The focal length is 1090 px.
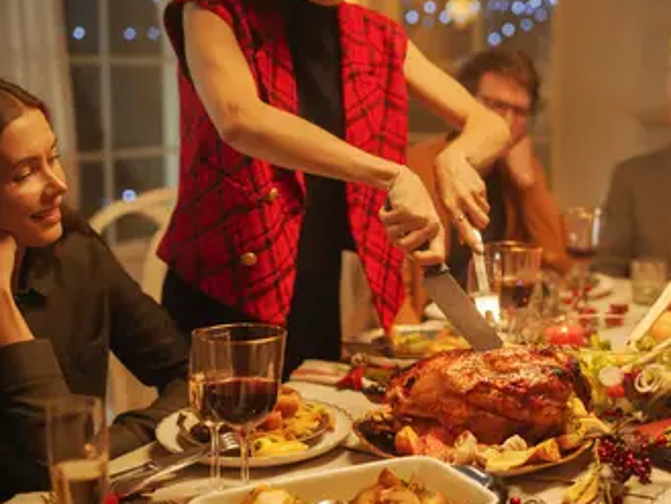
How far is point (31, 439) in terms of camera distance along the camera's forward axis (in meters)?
1.51

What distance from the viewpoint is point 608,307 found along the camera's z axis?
2432mm

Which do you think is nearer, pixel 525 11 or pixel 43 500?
pixel 43 500

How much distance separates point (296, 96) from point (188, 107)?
0.68 ft

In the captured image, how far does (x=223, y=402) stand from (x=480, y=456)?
1.07 ft

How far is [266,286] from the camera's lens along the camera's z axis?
2105 mm

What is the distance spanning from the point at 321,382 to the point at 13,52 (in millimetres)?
1771

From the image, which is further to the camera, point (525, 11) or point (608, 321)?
point (525, 11)

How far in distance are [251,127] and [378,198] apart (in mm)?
475

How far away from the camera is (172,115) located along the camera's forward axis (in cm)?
401

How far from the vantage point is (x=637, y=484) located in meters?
1.30

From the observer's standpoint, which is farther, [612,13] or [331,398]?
[612,13]

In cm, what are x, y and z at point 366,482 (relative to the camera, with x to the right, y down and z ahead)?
(3, 25, 120)

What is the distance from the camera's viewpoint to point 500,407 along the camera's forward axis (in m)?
1.36

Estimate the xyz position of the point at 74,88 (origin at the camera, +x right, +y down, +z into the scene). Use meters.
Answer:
(-0.86, -0.54, 3.68)

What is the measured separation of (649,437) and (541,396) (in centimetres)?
17

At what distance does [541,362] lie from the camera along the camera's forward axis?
1.40 metres

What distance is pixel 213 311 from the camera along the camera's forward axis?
2.15m

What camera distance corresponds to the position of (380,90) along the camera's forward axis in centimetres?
221

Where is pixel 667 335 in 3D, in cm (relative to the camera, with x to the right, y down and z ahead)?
(57, 14, 184)

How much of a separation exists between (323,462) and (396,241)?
40 centimetres

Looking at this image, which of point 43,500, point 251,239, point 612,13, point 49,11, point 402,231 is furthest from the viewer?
point 612,13

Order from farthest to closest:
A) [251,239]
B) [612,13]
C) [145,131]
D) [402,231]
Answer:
[612,13] → [145,131] → [251,239] → [402,231]
